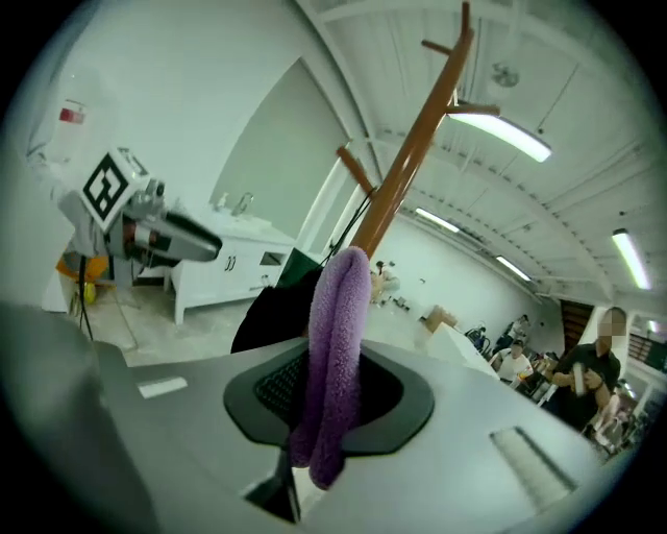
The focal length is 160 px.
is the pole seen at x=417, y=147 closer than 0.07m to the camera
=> no
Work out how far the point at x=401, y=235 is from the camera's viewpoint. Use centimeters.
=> 435.3cm
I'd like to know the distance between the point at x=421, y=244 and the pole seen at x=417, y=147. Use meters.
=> 4.620m
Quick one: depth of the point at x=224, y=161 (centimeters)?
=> 99.4cm
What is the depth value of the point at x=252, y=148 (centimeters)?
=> 121.0cm
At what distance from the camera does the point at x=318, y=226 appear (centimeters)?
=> 254.3cm
